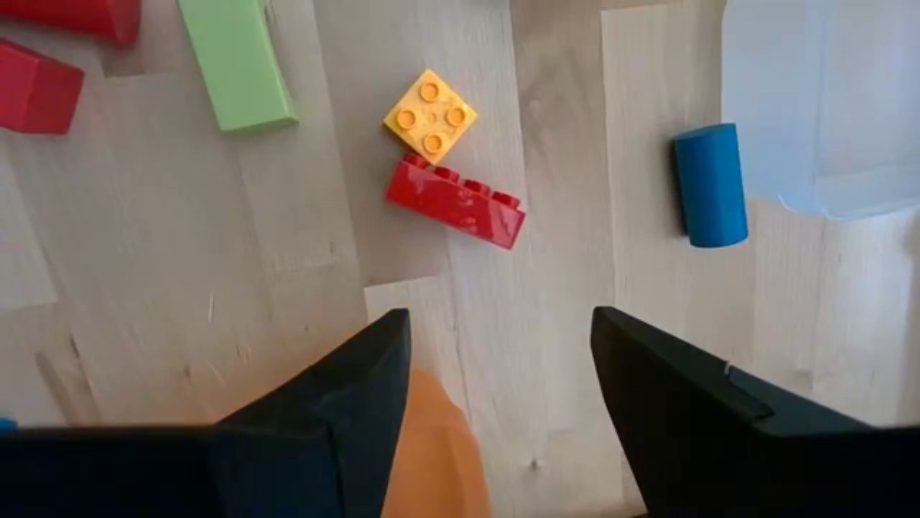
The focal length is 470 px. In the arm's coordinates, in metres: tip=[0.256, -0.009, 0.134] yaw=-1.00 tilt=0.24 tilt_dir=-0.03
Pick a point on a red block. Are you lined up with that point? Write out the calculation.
Red block: at (453, 202)
Spot straight below the gripper: (442, 251)
Error right in the image: about 0.001 m
Error up in the image: about 0.026 m
Image right, in the arm's axes = (cos(yaw), sin(yaw)) = (cos(-1.00), sin(-1.00)) = (0.540, -0.841)
Image up, in the arm's axes = (-sin(yaw), cos(yaw)) = (0.841, 0.540)
Move = error right * image right + error up * image up = 0.001 * (0.540, -0.841) + 0.026 * (0.841, 0.540) = (0.022, 0.013) m
Target = tip + move = (0.256, -0.009) + (0.022, 0.013) = (0.278, 0.004) m
Distance to move = sqrt(0.022^2 + 0.013^2) = 0.026 m
Lined up (within 0.02 m)? 0.026 >= 0.02, so no
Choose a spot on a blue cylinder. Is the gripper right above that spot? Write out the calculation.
Blue cylinder: at (713, 183)
Spot straight below the gripper: (442, 251)
Error right in the image: about 0.138 m
Error up in the image: about 0.036 m
Image right, in the arm's axes = (cos(yaw), sin(yaw)) = (cos(-1.00), sin(-1.00)) = (0.540, -0.841)
Image up, in the arm's axes = (-sin(yaw), cos(yaw)) = (0.841, 0.540)
Move = error right * image right + error up * image up = 0.138 * (0.540, -0.841) + 0.036 * (0.841, 0.540) = (0.105, -0.097) m
Target = tip + move = (0.256, -0.009) + (0.105, -0.097) = (0.361, -0.106) m
Distance to move = sqrt(0.105^2 + (-0.097)^2) = 0.143 m
Lined up (within 0.02 m)? 0.143 >= 0.02, so no
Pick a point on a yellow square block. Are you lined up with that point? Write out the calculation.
Yellow square block: at (430, 117)
Spot straight below the gripper: (442, 251)
Error right in the image: about -0.008 m
Error up in the image: about 0.066 m
Image right, in the arm's axes = (cos(yaw), sin(yaw)) = (cos(-1.00), sin(-1.00)) = (0.540, -0.841)
Image up, in the arm's axes = (-sin(yaw), cos(yaw)) = (0.841, 0.540)
Move = error right * image right + error up * image up = -0.008 * (0.540, -0.841) + 0.066 * (0.841, 0.540) = (0.051, 0.042) m
Target = tip + move = (0.256, -0.009) + (0.051, 0.042) = (0.307, 0.033) m
Distance to move = sqrt(0.051^2 + 0.042^2) = 0.066 m
Lined up (within 0.02 m)? 0.066 >= 0.02, so no
